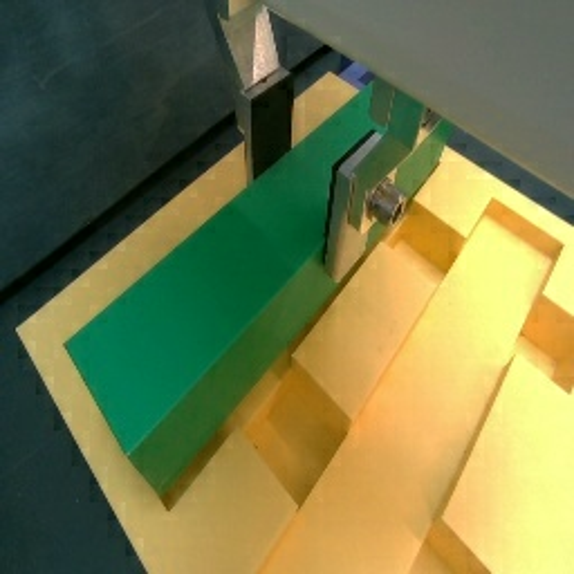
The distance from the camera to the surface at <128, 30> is 26.2 cm.
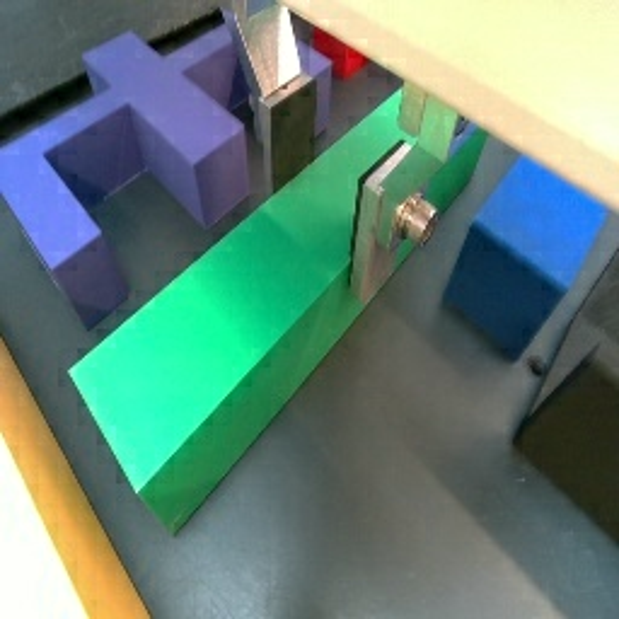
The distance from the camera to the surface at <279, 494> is 13.2 cm.
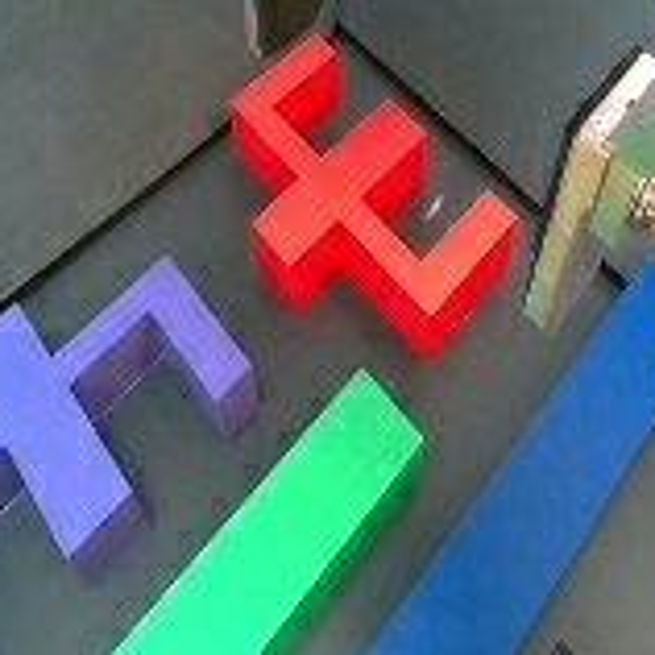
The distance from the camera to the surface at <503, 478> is 25.9 cm.
